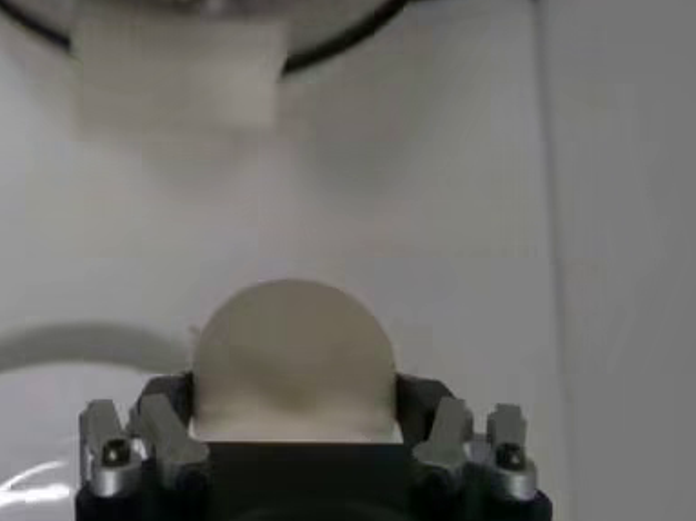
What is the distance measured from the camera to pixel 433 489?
15.1 centimetres

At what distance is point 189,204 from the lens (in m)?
0.442

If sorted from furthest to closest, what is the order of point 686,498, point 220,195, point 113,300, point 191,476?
point 220,195, point 113,300, point 686,498, point 191,476

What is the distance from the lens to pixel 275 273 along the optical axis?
456 mm

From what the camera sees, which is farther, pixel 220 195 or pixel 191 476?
pixel 220 195

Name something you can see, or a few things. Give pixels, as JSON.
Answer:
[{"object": "cream baozi", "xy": [291, 354]}]

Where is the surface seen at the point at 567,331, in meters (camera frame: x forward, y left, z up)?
(0.472, -0.161, -0.053)

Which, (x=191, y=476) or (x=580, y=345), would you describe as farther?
(x=580, y=345)

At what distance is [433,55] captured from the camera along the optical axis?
20.79 inches

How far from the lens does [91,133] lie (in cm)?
42.5

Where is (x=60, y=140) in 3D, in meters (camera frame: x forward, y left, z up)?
(0.417, 0.214, 0.089)

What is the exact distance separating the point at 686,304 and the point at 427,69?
10.75 inches

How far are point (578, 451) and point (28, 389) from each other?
39.0 cm

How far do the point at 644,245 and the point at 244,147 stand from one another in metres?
0.285

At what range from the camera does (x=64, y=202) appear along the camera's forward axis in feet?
1.351

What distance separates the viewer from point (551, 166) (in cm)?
50.5

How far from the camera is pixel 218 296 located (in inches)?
17.32

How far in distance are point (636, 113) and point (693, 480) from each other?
0.739 ft
